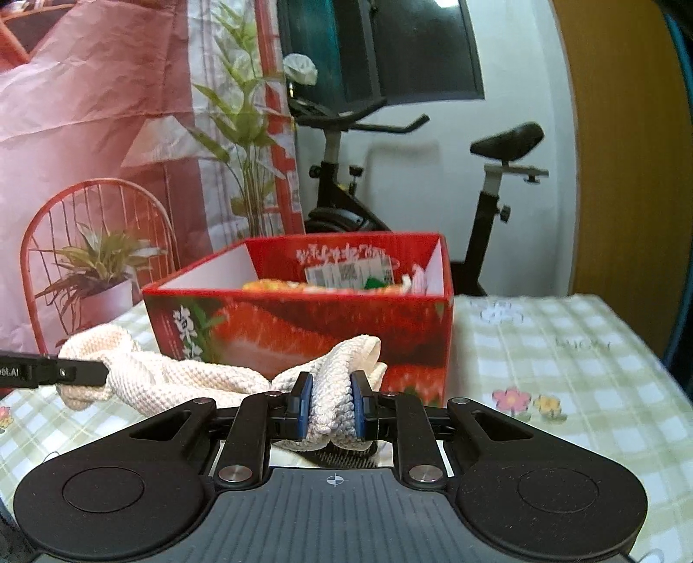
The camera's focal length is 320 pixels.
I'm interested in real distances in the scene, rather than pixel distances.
<question>How far is point 395,300 away from point 547,357? Roughly is fine.</question>
<answer>252 millimeters</answer>
<question>Estimate the extra distance from the camera to point 379,88 compared with point 547,357. Roughly is fine.</question>
<answer>958 millimeters</answer>
<question>Tell me the distance from the viewpoint to point 476,448. Roughly is fine.</question>
<answer>61 millimeters</answer>
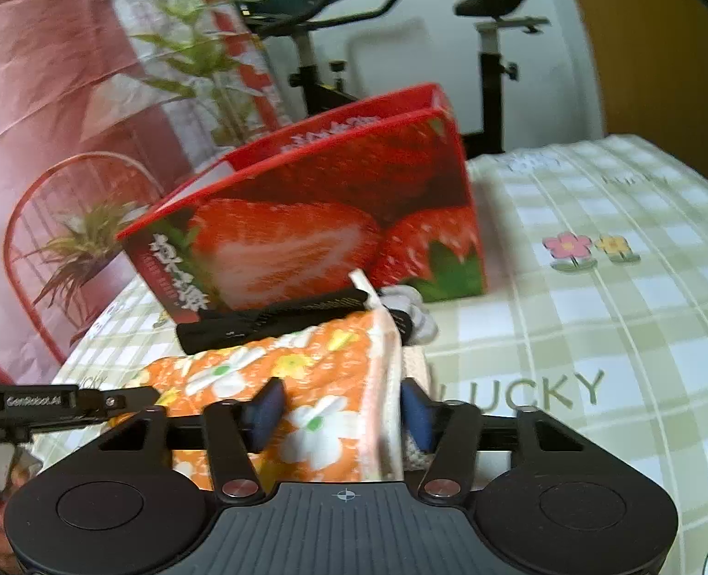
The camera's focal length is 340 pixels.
<question>How far is point 112,171 away from point 135,535? Roughly is fine.</question>
<answer>797 millimeters</answer>
<question>Estimate the extra distance from the camera to point 112,171 compared with point 438,179. Roughly is fine.</question>
<answer>401 millimeters</answer>
<question>Tell me the distance from the viewpoint to point 135,535. Roughly is fine.</question>
<answer>35 millimeters</answer>
